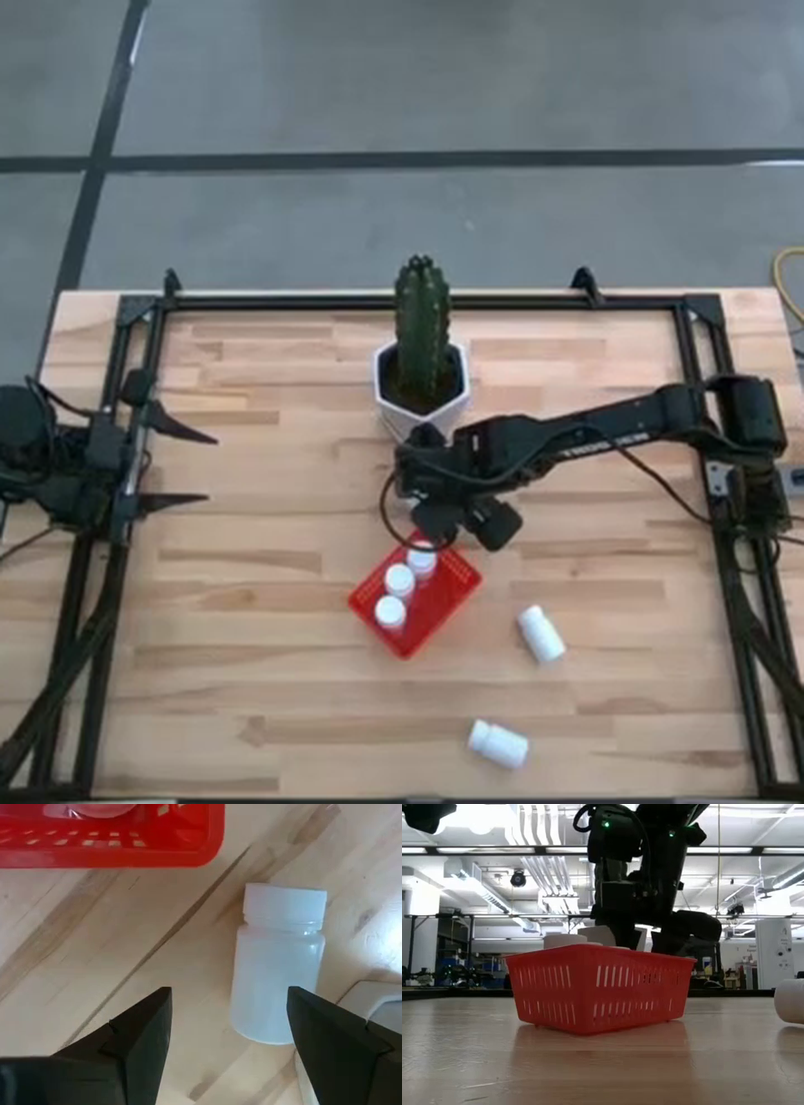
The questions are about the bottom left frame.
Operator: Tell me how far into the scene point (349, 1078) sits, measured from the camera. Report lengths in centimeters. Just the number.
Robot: 6.8
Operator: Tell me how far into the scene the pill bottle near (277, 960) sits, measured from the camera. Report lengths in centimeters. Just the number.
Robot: 11.7
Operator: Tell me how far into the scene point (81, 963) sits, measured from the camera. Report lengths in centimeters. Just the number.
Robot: 13.0
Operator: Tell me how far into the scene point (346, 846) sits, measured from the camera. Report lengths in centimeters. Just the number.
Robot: 14.9
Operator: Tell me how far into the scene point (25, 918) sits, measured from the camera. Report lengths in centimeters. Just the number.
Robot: 11.8
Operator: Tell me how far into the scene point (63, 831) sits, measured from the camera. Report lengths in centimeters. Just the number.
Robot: 10.8
